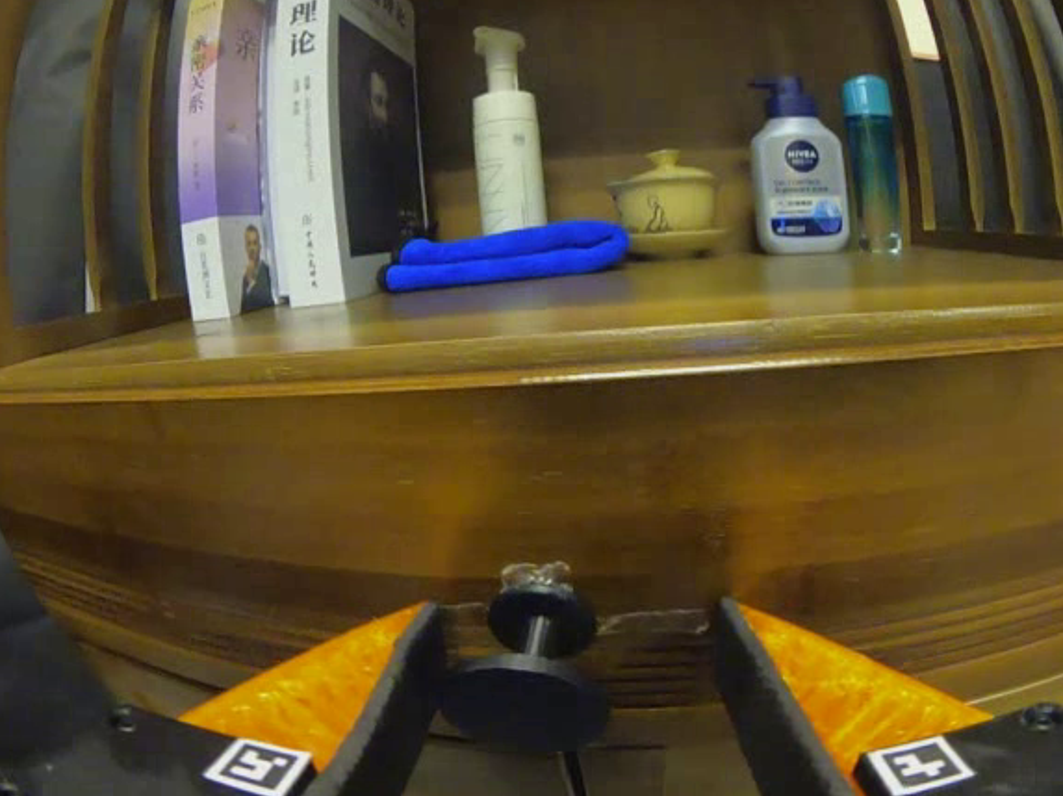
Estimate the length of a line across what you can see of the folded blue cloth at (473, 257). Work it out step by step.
Physical span: about 13.6 cm
Edges: (386, 267), (628, 242)
Span in pixels = sqrt((628 - 386)^2 + (267 - 242)^2) = 243 px
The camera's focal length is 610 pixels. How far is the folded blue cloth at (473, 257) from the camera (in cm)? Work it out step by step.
Distance from the camera = focal length * physical span / span in pixels = 610 * 13.6 / 243 = 34.1 cm
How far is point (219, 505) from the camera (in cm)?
14.9
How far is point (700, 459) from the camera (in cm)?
13.3
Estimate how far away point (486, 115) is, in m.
0.364
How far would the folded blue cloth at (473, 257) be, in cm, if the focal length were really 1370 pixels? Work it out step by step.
Distance from the camera = focal length * physical span / span in pixels = 1370 * 13.6 / 243 = 76.7 cm
